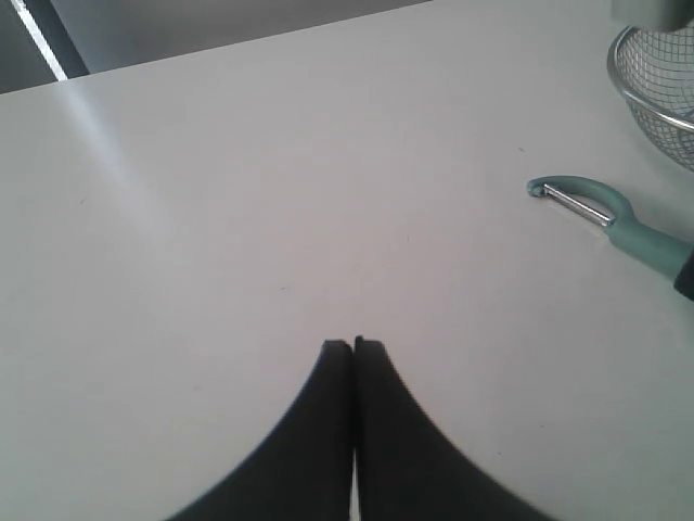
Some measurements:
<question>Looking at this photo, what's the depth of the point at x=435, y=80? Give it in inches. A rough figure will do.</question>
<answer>Close to 21 inches.</answer>
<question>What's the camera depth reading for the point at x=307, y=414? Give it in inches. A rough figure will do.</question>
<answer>Close to 3 inches.</answer>
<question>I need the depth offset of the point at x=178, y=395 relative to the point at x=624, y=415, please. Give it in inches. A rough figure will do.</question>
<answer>Around 2 inches, I think.</answer>
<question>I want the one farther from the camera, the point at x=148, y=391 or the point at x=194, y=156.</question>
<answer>The more distant is the point at x=194, y=156.</answer>
